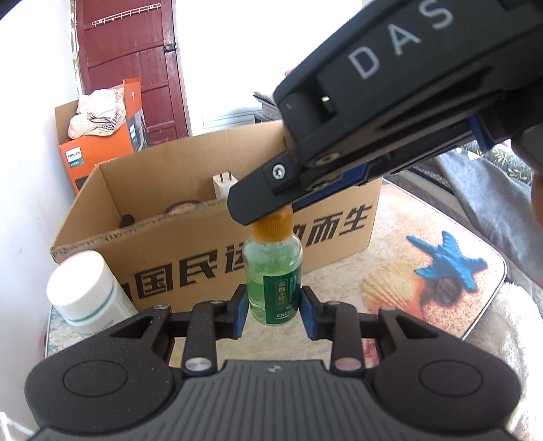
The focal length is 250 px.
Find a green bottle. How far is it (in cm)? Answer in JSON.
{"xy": [272, 251], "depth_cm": 11.2}
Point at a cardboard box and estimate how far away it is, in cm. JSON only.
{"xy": [183, 259], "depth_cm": 18.8}
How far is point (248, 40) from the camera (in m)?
1.583
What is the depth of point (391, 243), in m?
0.294
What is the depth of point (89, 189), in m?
0.241
